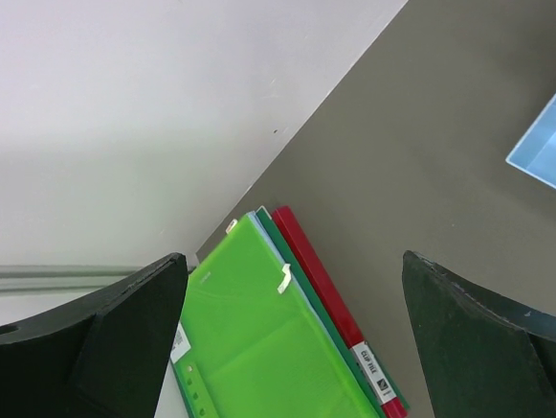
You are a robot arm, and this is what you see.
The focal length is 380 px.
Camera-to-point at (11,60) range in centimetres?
The distance from the camera to the point at (11,60) is 33.7 cm.
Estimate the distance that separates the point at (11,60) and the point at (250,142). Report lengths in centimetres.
The vector from the point at (11,60) to the point at (250,142) has a length of 29.1 cm.
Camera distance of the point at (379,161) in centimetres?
The distance between the camera and the point at (379,161) comes out to 48.2 cm.
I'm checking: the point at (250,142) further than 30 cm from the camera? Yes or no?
yes
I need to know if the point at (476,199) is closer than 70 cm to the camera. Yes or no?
yes
